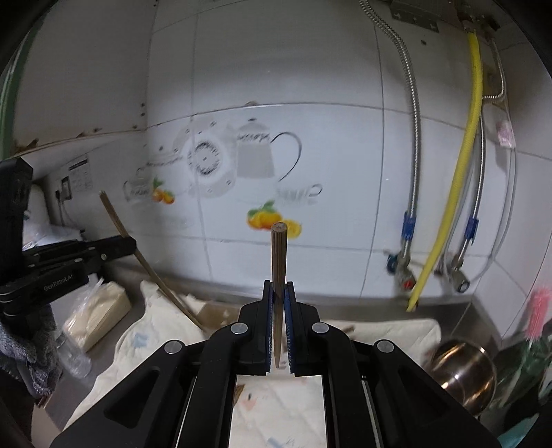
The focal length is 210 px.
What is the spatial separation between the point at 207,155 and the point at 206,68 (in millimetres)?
174

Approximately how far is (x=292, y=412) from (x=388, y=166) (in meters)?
0.456

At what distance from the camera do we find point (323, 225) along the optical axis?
366 millimetres

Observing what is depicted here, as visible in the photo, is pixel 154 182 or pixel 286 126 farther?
pixel 154 182

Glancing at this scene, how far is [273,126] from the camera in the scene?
31.3 cm

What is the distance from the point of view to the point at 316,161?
1.061ft

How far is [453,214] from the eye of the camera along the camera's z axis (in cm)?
25.8

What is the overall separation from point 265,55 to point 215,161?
0.215 meters

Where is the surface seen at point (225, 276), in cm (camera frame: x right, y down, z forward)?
(-11.2, 9.3, 46.0)

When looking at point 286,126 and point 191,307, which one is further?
point 191,307

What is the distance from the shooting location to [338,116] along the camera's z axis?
0.286 meters

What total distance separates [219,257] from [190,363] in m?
0.391

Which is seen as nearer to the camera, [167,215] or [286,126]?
[286,126]

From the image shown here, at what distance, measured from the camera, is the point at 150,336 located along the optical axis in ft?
1.356

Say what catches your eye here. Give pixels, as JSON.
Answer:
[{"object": "cloth", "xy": [159, 341]}, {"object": "pink brush", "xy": [538, 310]}, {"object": "yellow pipe", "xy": [459, 165]}, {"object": "steel pot", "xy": [462, 372]}]

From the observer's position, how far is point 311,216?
1.193 feet

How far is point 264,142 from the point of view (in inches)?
12.90

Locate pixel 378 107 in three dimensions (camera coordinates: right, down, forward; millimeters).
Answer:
(164, -201, 264)
